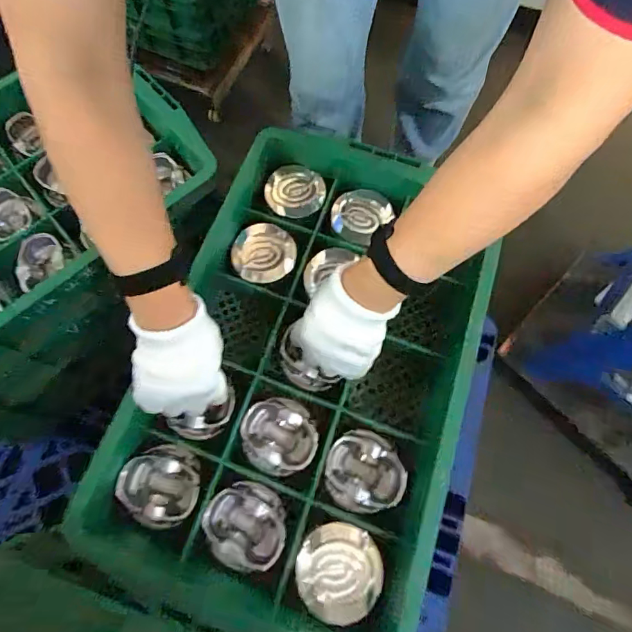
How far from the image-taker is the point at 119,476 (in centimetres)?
47.6

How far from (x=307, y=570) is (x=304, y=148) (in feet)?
1.552

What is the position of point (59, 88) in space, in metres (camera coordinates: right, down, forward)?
(-0.171, -0.152, 0.265)

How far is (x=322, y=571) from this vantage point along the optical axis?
473 millimetres

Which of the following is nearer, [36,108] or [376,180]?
[36,108]

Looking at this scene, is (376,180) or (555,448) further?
(555,448)

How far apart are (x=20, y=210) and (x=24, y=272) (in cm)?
10.3

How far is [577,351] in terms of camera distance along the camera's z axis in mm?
1008

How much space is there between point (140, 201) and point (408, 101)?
1.937 feet

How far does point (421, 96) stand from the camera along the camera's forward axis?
71.7cm

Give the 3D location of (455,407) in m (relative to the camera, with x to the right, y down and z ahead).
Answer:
(0.137, 0.086, 0.477)

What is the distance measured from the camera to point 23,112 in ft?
1.857

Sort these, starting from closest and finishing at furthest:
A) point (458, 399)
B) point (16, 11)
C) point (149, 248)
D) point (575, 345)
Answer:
point (16, 11) → point (149, 248) → point (458, 399) → point (575, 345)

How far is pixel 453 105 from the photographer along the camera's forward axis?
0.739 meters

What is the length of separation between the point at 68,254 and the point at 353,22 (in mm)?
486

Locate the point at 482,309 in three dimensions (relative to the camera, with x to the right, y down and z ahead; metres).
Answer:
(0.180, -0.013, 0.506)

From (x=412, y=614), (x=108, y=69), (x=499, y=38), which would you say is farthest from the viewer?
(x=499, y=38)

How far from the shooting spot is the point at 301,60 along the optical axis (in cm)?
57.7

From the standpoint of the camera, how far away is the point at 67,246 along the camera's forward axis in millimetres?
542

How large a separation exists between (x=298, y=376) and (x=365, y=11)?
48.9cm

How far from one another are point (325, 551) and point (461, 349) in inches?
9.53

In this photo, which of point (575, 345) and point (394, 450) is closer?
point (394, 450)

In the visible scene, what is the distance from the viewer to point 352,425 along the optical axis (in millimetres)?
528
